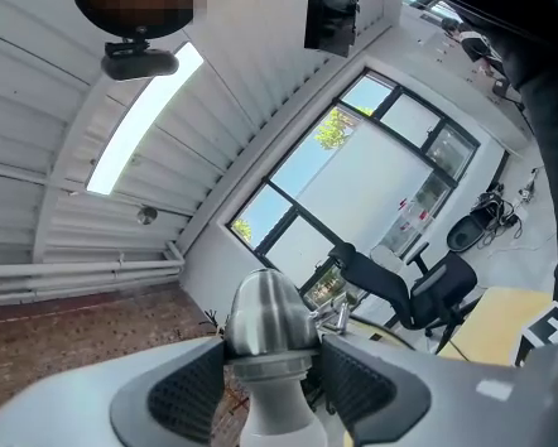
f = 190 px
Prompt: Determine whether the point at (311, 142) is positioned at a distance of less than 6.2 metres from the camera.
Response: yes

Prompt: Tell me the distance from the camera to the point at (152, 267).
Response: 1.96 metres

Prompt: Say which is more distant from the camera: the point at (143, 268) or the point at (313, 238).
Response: the point at (313, 238)

